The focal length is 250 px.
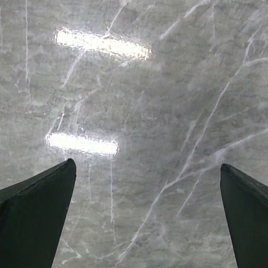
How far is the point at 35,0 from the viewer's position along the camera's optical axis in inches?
9.19

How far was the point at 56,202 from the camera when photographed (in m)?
0.126

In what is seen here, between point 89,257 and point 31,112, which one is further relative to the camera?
point 89,257

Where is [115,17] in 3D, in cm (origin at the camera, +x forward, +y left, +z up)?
(23.3, 1.6, 10.6)

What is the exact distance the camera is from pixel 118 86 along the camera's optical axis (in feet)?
0.811

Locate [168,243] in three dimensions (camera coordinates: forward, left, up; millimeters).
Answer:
(285, -40, -126)

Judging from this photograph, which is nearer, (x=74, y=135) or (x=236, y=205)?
(x=236, y=205)

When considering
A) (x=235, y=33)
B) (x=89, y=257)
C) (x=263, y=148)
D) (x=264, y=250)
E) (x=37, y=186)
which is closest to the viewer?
(x=264, y=250)

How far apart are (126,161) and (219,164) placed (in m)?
0.097

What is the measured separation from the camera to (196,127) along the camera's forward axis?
25.3cm

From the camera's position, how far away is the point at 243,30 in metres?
0.230

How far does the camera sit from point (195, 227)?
0.914 feet

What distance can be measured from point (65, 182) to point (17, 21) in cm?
17.6

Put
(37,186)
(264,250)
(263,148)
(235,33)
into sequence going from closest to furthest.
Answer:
(264,250) → (37,186) → (235,33) → (263,148)

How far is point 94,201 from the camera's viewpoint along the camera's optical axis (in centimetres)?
27.6

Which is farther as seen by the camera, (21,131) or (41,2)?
(21,131)

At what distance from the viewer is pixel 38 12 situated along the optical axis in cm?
23.5

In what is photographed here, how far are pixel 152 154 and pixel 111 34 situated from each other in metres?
0.122

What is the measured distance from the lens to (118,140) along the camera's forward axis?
10.21 inches

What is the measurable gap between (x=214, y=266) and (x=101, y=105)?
22.9 cm

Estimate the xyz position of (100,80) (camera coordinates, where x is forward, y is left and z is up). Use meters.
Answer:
(0.247, 0.031, 0.051)

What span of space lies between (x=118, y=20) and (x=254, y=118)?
162 millimetres

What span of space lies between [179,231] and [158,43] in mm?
201
